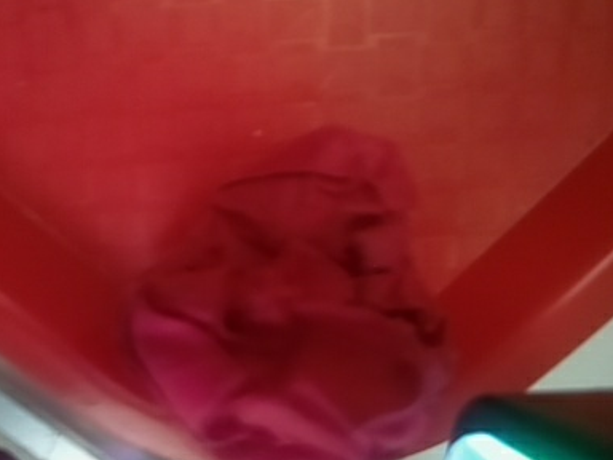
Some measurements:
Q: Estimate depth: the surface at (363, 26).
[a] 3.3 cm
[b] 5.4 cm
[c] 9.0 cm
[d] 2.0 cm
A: [c] 9.0 cm
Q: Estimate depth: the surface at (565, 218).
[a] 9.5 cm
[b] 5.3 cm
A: [a] 9.5 cm
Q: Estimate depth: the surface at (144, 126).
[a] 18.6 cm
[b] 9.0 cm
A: [b] 9.0 cm
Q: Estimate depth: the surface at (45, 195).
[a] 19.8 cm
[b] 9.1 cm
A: [b] 9.1 cm
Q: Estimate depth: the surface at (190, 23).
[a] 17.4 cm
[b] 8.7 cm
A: [b] 8.7 cm
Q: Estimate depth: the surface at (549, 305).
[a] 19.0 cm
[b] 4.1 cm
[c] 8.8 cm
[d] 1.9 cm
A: [c] 8.8 cm
